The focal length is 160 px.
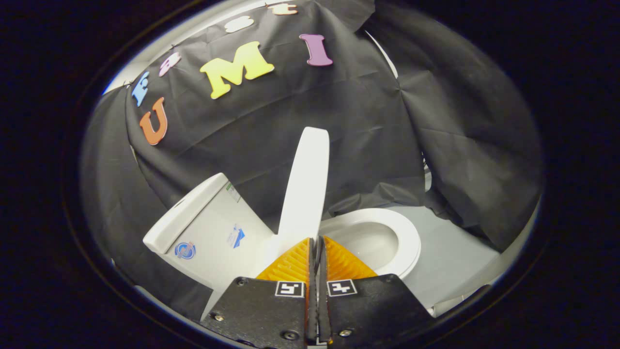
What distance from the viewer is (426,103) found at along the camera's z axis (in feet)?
1.65

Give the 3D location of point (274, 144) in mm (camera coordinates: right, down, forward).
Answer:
(-222, -203, 843)

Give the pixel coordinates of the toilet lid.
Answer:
(306,186)

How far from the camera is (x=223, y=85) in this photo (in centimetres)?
59.8

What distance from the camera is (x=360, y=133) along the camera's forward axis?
2.798 ft

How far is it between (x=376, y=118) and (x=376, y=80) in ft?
0.87

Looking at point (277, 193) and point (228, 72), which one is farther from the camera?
point (277, 193)

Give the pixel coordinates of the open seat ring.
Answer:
[405,238]

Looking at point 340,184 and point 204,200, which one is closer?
point 204,200

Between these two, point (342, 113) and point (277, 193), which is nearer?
point (342, 113)

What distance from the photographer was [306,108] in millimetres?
772

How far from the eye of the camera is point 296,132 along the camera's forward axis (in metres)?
0.83

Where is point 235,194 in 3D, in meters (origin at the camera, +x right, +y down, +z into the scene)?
(-0.266, 0.071, 0.477)

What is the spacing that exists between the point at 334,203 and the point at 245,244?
75.9 cm

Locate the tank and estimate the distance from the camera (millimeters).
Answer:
(200, 228), 268 millimeters

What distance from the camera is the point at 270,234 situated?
547mm

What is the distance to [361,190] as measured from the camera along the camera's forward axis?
102.1 cm

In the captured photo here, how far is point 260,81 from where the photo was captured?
64.7 cm

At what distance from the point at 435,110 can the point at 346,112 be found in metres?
0.50

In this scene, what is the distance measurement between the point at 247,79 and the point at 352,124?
670 millimetres
